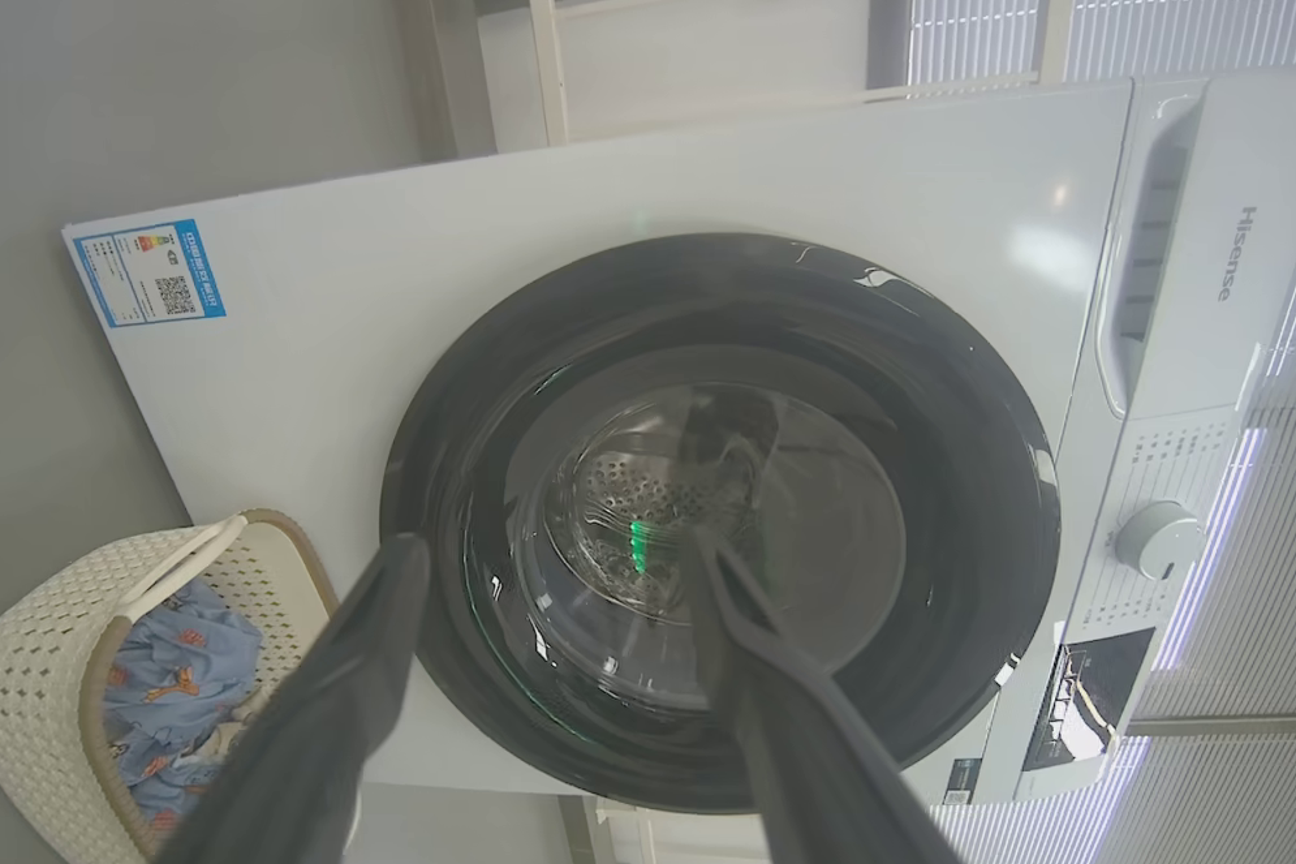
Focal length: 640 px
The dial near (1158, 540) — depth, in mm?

about 412 mm

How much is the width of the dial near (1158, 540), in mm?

about 51 mm

